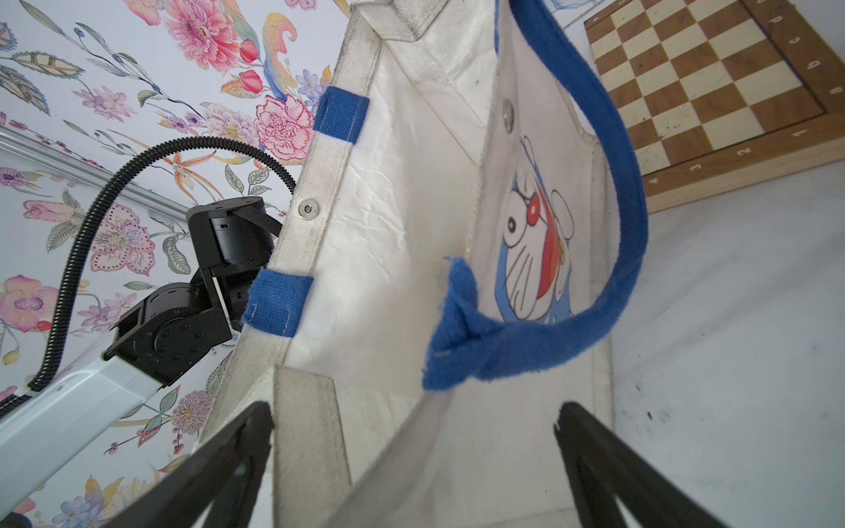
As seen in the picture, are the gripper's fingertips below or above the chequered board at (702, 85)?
Below.
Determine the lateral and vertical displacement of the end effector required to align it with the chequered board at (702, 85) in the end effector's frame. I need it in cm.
Right 23.4 cm, then up 9.5 cm.
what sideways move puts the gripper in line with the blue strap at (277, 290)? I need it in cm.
Left 9.4 cm.
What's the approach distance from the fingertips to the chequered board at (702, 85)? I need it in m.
0.211 m.
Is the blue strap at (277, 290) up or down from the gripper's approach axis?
Down.
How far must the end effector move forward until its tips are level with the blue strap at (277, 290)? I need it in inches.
4.2 in.
